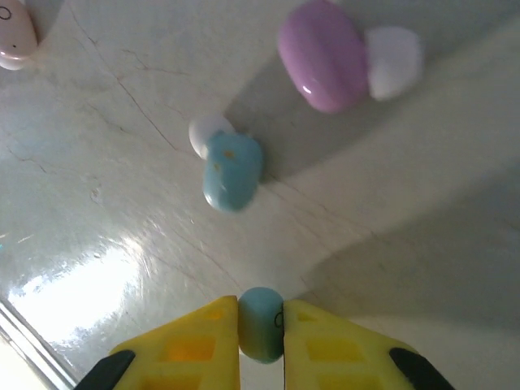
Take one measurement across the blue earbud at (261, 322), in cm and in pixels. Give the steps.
Actual span ≈ 2.0 cm
Edge pixels: (261, 287), (261, 362)
Span in pixels = 362 − 287 = 75 px
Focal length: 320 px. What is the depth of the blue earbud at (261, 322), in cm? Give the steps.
Depth = focal length × actual span / span in pixels = 320 × 2.0 / 75 = 8.5 cm
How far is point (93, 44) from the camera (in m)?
0.107
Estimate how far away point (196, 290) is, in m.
0.123
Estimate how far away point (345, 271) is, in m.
0.087
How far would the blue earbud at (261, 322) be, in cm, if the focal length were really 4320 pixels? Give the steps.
Depth = focal length × actual span / span in pixels = 4320 × 2.0 / 75 = 115.2 cm
